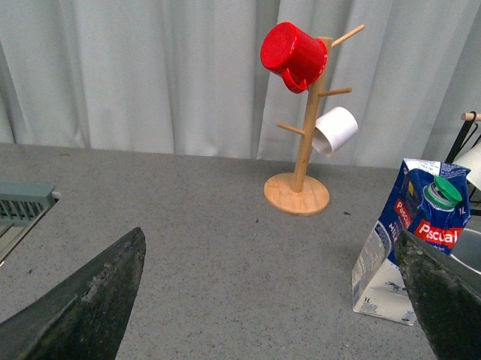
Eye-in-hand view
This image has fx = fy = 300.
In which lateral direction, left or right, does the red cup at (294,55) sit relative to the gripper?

Right

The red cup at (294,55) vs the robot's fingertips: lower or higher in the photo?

Higher

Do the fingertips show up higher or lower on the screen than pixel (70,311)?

Higher

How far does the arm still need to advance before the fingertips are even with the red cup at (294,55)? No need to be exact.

Roughly 35 cm

